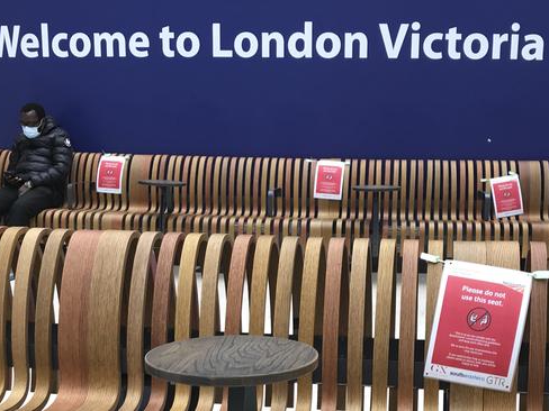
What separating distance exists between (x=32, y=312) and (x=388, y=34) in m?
5.54

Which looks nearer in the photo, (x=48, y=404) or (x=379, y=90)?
(x=48, y=404)

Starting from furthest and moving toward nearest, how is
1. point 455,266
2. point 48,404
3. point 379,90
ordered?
point 379,90 > point 48,404 > point 455,266

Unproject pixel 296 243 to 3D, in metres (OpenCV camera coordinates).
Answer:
(0.07, 0.12, 2.69)

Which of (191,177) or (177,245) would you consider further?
(191,177)

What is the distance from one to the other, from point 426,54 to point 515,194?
1.57 metres

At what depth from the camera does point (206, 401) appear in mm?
2629

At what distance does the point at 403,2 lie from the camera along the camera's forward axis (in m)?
7.86

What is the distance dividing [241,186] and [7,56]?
2982mm

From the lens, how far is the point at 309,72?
8.12 m

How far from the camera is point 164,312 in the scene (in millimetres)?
2670

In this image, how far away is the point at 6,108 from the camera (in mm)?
8936

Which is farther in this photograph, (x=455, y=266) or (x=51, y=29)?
(x=51, y=29)

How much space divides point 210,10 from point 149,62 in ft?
2.61

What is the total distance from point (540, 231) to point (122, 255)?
4985 mm

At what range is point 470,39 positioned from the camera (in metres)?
7.80

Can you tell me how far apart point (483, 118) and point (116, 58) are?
358 centimetres

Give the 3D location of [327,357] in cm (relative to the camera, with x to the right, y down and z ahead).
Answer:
(16, 46, 259)

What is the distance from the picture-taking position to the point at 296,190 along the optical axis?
7.64 metres

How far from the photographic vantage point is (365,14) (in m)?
7.94

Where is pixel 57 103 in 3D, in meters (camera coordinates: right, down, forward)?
(-2.18, -1.03, 8.70)

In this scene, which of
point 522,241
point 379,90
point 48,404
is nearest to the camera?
point 48,404

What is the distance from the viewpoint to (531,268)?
8.14 feet
